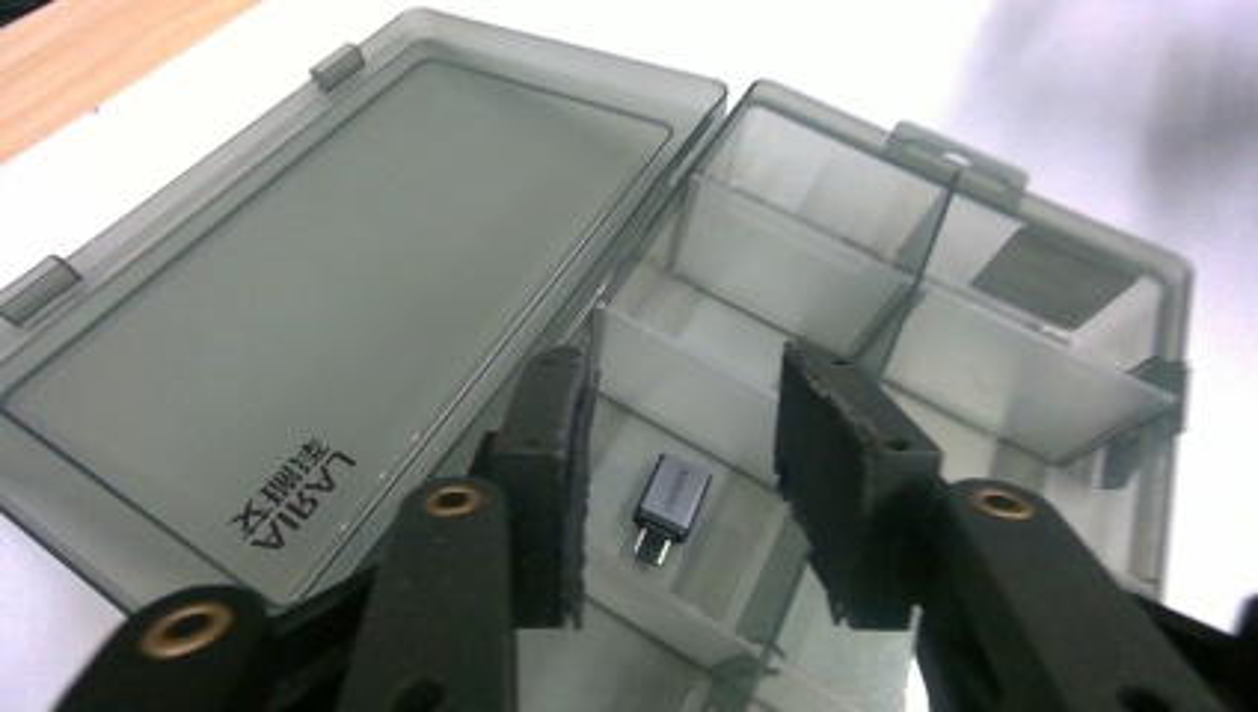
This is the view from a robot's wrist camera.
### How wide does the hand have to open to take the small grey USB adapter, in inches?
0.5

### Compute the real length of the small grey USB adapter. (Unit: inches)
1.0

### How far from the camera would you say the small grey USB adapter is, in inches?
6.2

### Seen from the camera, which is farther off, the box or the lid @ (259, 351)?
box

